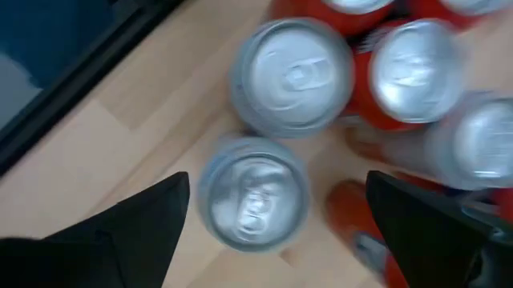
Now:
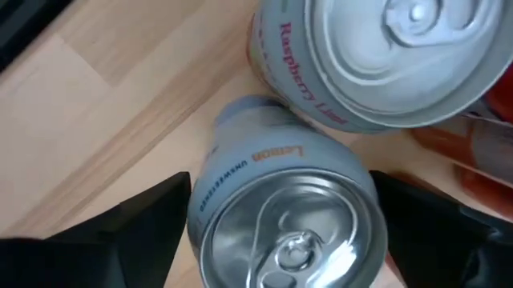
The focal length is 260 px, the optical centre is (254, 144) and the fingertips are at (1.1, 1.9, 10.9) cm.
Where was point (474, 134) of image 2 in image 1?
[380, 140]
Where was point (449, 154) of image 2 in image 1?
[373, 157]
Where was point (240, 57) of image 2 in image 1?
[223, 106]
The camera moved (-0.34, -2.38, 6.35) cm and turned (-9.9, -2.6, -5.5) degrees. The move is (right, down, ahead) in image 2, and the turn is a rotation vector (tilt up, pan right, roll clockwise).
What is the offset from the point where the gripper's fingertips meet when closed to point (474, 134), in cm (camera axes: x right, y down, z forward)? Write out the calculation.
Match in image 1: (380, 140)
Lens distortion: small
Without the rotation = (380, 140) rotated by (9.9, 2.6, 5.5) degrees = (399, 107)
Disparity in x = 399 - 474 = -75 px
Pixels from centre = 399 - 254 = 145 px
Depth = (focal length * move right - pixels from centre * move ahead) / disparity = (260 * (-0.34) - 145 * 6.35) / (-75) = (-88.4 - 920.75) / (-75) = -1009.15 / (-75) = 13.5 cm
Right of the camera: about 11.6 cm
Down from the camera: about -0.6 cm
Offset = (right, down, depth) - fingertips = (11.6, -0.6, 13.5) - (1.1, 1.9, 10.9) = (10.5, -2.5, 2.6) cm
Between the fingers? no
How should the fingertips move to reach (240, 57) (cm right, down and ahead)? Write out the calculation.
Match in image 1: (223, 106)
Lens distortion: small
Without the rotation = (223, 106) rotated by (9.9, 2.6, 5.5) degrees = (240, 56)
Disparity in y = 56 - 57 = -1 px, too small to triangulate
Depth: about 17.1 cm
Right of the camera = (x - centre x) * depth / focal length = (240 - 254) * 17.1 / 260 = -0.9 cm
Down from the camera = (y - centre y) * depth / focal length = (57 - 144) * 17.1 / 260 = -5.7 cm
Offset = (right, down, depth) - fingertips = (-0.9, -5.7, 17.1) - (1.1, 1.9, 10.9) = (-2.0, -7.6, 6.2) cm
Between the fingers? no
